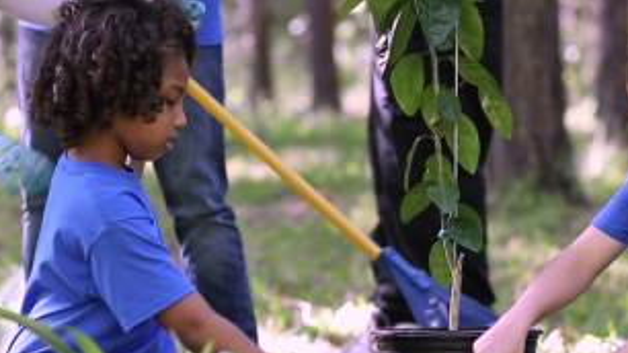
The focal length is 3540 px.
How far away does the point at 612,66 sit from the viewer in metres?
23.1

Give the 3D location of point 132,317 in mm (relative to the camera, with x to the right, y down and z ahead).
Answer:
(-309, 239, 6028)

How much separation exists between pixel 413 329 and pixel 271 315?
477 cm

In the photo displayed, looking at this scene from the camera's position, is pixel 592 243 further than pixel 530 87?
No

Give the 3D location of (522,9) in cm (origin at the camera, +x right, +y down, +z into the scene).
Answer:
(98, -78, 1661)

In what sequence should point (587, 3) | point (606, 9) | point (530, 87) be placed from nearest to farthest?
point (530, 87), point (606, 9), point (587, 3)

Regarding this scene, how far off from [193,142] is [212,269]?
322 millimetres

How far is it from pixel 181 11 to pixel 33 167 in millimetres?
399

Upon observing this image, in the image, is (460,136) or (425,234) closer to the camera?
(460,136)

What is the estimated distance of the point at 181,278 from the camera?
20.0 feet

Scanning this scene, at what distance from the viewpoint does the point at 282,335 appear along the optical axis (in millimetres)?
10913

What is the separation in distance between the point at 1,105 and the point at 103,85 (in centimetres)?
1900

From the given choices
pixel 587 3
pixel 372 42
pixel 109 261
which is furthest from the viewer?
pixel 587 3

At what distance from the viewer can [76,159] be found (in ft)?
20.8

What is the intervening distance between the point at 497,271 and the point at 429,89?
6312 millimetres

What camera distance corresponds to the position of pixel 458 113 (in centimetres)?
748

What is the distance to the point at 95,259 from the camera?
20.0 ft

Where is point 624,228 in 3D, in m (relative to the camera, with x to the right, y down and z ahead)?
(0.64, 0.11, 7.30)

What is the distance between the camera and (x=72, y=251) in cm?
619

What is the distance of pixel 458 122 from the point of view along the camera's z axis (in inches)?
298

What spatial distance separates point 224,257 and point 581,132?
20150mm

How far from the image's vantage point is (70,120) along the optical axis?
628cm

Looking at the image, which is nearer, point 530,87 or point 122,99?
point 122,99
